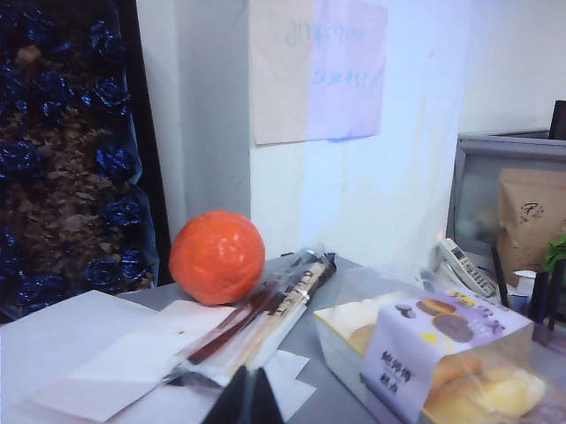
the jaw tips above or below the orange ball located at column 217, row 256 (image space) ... below
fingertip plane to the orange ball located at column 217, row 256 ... 7.2 in
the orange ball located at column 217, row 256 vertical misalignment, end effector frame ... down by 3.8 in
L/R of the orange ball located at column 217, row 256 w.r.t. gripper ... left
